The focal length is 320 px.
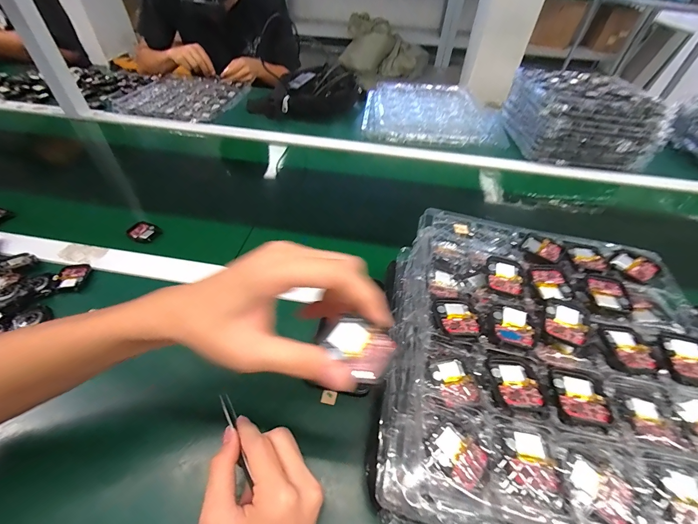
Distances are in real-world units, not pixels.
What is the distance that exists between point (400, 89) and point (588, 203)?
1.917 feet

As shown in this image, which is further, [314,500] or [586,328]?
[586,328]

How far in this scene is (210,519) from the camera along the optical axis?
227 millimetres

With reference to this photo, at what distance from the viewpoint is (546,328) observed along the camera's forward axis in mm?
284

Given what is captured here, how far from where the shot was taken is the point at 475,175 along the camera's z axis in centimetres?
77.8

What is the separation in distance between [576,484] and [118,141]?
106.7 centimetres

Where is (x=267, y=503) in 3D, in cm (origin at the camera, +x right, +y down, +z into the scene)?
(-5.6, 16.6, 21.8)

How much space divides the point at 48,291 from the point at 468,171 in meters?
0.815

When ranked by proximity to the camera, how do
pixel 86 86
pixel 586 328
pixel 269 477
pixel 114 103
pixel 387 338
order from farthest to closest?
pixel 86 86, pixel 114 103, pixel 586 328, pixel 269 477, pixel 387 338

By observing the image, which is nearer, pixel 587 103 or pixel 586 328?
pixel 586 328

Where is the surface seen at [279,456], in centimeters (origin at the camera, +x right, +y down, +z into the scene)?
(-5.5, 15.4, 25.2)

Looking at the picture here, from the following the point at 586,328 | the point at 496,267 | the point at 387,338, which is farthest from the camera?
the point at 496,267

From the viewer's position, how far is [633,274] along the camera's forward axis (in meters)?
0.336

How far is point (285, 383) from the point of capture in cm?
36.4

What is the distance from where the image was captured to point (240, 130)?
780 mm

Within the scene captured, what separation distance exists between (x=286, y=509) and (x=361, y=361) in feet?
0.390

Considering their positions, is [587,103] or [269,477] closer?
[269,477]

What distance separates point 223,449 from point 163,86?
104.1 centimetres

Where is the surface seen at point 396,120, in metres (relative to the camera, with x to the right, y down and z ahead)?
(0.116, -0.343, 0.768)

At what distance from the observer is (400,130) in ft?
2.499

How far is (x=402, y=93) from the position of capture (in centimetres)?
89.5

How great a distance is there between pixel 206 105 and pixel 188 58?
25.9cm

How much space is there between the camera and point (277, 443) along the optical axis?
0.261m
